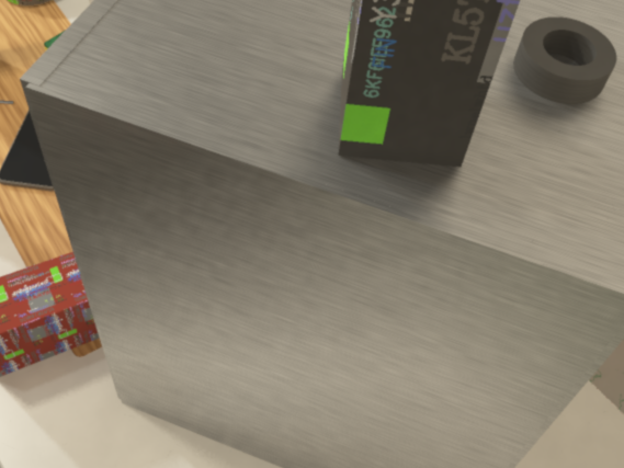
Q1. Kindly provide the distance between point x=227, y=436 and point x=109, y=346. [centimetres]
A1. 15 centimetres

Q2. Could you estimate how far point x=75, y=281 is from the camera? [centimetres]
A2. 75 centimetres

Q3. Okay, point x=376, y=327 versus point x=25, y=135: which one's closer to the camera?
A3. Point x=376, y=327

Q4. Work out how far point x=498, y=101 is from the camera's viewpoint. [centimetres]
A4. 43 centimetres

